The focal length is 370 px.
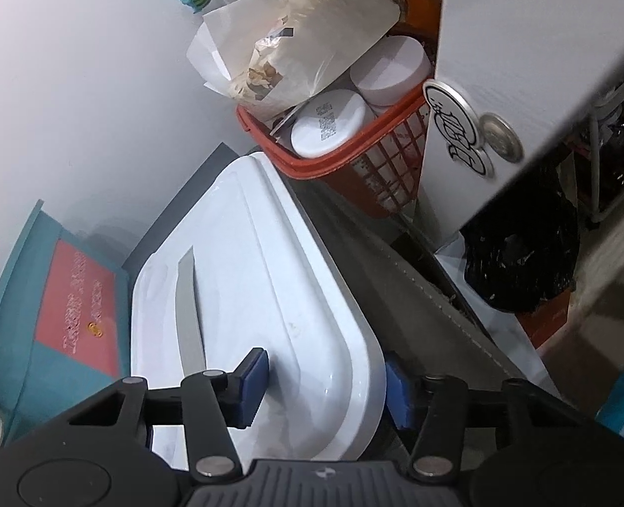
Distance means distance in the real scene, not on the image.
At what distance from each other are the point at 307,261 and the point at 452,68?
0.09 m

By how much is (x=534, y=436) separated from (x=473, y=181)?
0.334ft

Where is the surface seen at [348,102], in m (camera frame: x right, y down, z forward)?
(0.022, -0.092, 0.211)

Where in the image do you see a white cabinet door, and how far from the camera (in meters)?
(531,57), 0.057 meters

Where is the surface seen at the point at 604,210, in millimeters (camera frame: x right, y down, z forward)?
(565, -92, 551)

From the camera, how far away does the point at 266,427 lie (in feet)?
0.39

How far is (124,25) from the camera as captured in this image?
1.095 ft

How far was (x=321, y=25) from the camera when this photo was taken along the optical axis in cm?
17.3

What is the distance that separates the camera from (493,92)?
80 millimetres

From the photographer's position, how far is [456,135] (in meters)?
0.12

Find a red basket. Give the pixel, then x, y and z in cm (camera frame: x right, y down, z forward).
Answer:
(381, 167), at (4.3, -5.4, 22.5)

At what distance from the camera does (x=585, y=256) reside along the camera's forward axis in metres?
0.58

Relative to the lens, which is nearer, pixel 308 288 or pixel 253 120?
pixel 308 288

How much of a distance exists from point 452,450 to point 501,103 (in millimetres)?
82

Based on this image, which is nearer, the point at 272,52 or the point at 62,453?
the point at 62,453

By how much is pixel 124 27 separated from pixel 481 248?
48.8 cm

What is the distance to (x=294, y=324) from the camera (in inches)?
5.17

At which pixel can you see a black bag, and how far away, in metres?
(516, 257), 0.359 metres

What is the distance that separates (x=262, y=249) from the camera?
16.9 centimetres

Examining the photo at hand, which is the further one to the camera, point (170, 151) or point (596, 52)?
point (170, 151)
